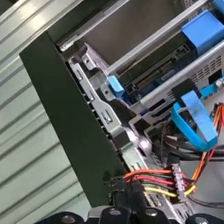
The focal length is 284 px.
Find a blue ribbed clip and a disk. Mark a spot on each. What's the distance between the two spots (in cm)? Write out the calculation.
Blue ribbed clip: at (205, 29), depth ≈ 22.5 cm
Disk: at (158, 75), depth ≈ 23.5 cm
Gap in the image plane ≈ 5.0 cm
Depth gap = 23.5 - 22.5 = 1.0 cm
Straight-line distance = sqrt(gap in the image plane^2 + depth gap^2) = sqrt(5.0^2 + 1.0^2) = 5.1 cm
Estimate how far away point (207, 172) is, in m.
0.33
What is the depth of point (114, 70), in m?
0.25
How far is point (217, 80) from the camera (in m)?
0.29
